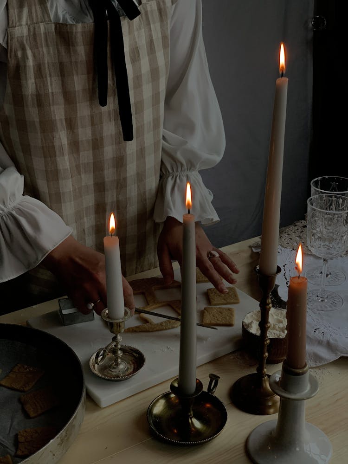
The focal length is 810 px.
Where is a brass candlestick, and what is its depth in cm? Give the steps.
Location: (259, 381)
Endpoints: (253, 413), (277, 266)
Size in pixels = √((277 - 253)² + (413 - 266)²) = 149 px
Real size ≈ 20.0 cm
Depth = focal length · real size / size in pixels = 810 · 20.0 / 149 = 108.7 cm
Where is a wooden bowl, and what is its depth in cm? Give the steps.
Location: (272, 347)
Endpoints: (241, 335), (286, 355)
Size in pixels = √((286 - 241)² + (355 - 335)²) = 49 px
Real size ≈ 6.9 cm
Depth = focal length · real size / size in pixels = 810 · 6.9 / 49 = 114.1 cm
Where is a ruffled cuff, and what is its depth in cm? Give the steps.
Location: (178, 198)
Endpoints: (158, 190), (215, 211)
Size in pixels = √((215 - 158)² + (211 - 190)²) = 61 px
Real size ≈ 11.7 cm
Depth = focal length · real size / size in pixels = 810 · 11.7 / 61 = 155.4 cm
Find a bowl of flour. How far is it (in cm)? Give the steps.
Location: (272, 334)
Endpoints: (257, 309), (276, 363)
Size in pixels = √((276 - 257)² + (363 - 309)²) = 57 px
Real size ≈ 8.3 cm
Depth = focal length · real size / size in pixels = 810 · 8.3 / 57 = 117.9 cm
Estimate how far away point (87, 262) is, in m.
1.295
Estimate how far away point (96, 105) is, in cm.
142.1
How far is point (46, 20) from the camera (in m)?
1.331
